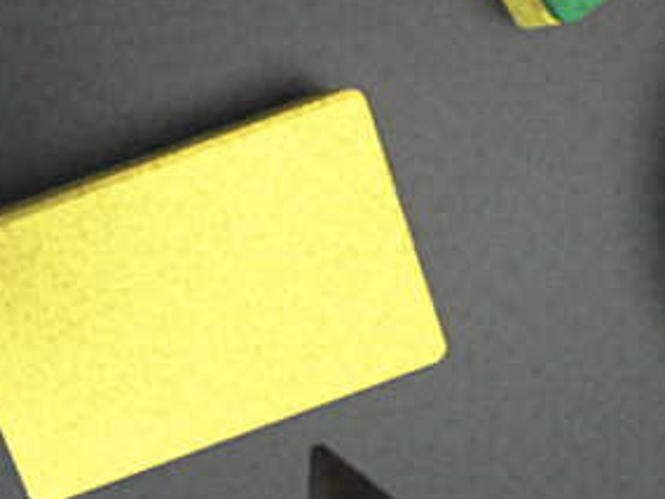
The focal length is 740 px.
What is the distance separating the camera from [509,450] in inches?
9.56

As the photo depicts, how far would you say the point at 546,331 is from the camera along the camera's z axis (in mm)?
237

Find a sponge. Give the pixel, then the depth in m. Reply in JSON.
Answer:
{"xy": [188, 294], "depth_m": 0.180}

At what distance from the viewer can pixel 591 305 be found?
0.24 metres

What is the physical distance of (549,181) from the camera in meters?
0.23
